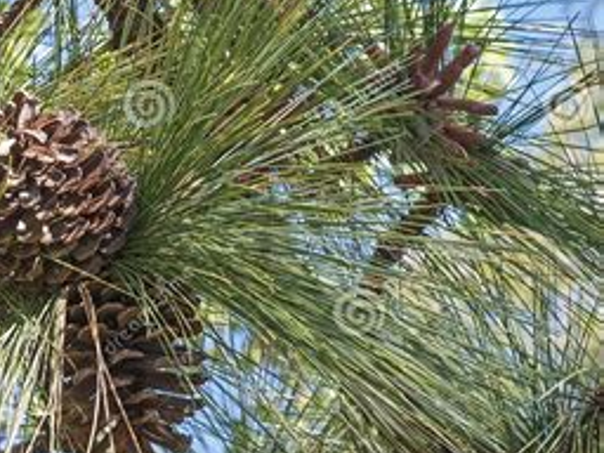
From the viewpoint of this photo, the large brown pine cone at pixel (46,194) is 152.6 cm away.
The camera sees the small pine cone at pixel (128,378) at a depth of 152.8 cm.
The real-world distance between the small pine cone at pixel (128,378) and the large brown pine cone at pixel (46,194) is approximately 11.0 cm.
